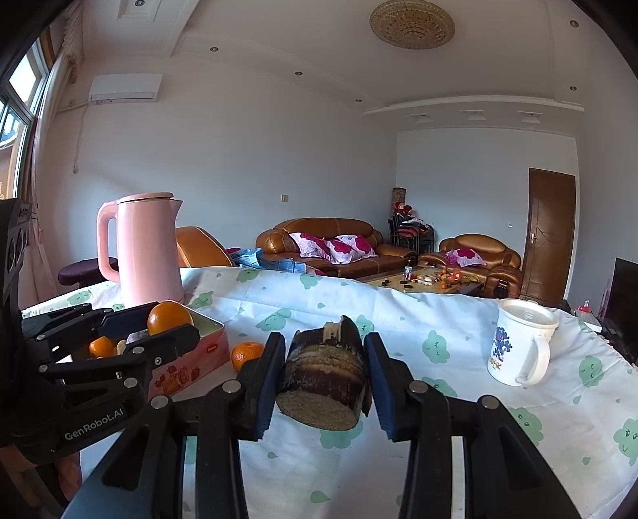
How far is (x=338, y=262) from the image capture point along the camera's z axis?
271.4cm

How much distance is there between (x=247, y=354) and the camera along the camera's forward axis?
258 millimetres

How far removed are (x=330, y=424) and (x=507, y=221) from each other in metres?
4.305

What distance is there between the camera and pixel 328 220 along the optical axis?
3.325m

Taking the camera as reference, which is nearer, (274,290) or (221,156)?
(274,290)

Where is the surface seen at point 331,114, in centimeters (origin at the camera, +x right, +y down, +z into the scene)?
(18.1, -222.1, 332.5)

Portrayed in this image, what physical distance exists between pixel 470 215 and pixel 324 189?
8.115ft

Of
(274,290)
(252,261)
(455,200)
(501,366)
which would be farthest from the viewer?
(455,200)

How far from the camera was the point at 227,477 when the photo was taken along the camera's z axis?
38 millimetres

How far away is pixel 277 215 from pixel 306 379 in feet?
9.988

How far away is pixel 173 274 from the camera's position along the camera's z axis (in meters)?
0.423

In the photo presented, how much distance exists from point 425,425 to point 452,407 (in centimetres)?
1.8

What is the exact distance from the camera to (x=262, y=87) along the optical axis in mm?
2546

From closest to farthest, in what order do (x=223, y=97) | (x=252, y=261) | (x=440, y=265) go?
1. (x=252, y=261)
2. (x=223, y=97)
3. (x=440, y=265)

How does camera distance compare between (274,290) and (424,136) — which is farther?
(424,136)

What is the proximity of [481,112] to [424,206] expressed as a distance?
2063 millimetres

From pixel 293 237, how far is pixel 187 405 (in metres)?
2.686

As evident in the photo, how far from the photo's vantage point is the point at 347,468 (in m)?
0.142

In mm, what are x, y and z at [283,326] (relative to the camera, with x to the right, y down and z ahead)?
(-58, 108, 387)

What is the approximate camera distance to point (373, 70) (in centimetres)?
247.5

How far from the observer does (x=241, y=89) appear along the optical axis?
2.372 meters

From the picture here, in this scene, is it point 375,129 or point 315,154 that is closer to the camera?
point 315,154

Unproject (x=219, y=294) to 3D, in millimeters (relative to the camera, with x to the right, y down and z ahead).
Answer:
(-202, 68, 470)
